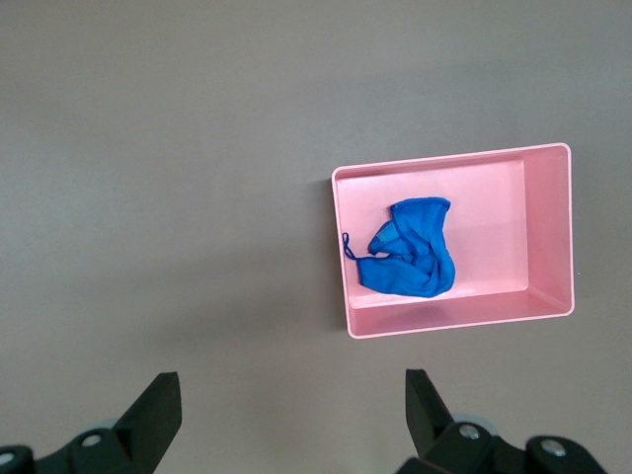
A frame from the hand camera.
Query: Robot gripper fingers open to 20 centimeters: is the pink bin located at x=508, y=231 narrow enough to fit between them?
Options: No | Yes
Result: No
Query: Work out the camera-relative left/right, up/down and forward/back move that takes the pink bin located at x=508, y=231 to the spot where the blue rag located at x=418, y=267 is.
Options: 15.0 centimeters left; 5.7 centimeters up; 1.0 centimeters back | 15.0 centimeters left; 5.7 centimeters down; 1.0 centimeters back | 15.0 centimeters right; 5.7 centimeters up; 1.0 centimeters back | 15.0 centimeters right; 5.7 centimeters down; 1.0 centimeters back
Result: 15.0 centimeters left; 5.7 centimeters down; 1.0 centimeters back
